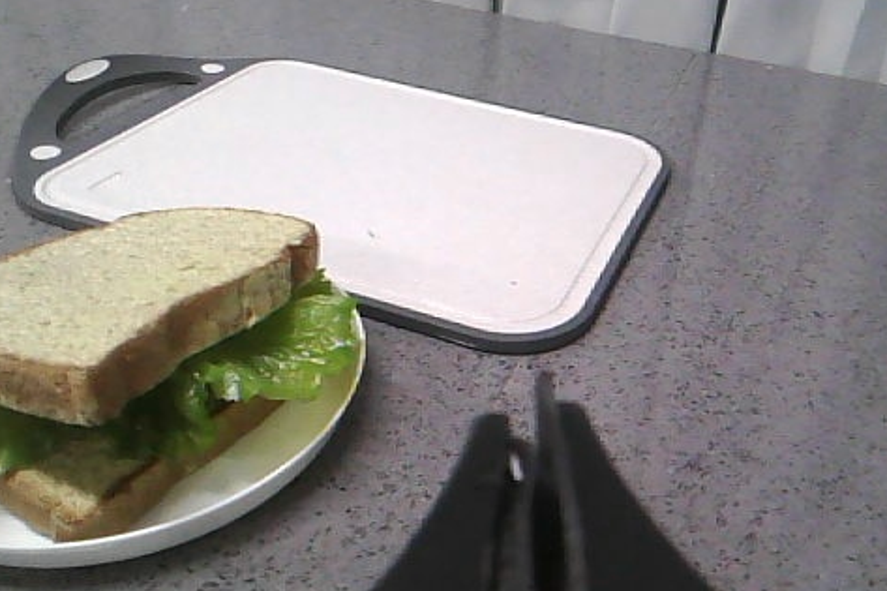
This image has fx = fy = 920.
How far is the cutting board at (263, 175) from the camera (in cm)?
53.3
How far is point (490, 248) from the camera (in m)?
0.476
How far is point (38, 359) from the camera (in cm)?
27.4
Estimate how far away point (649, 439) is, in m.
0.372
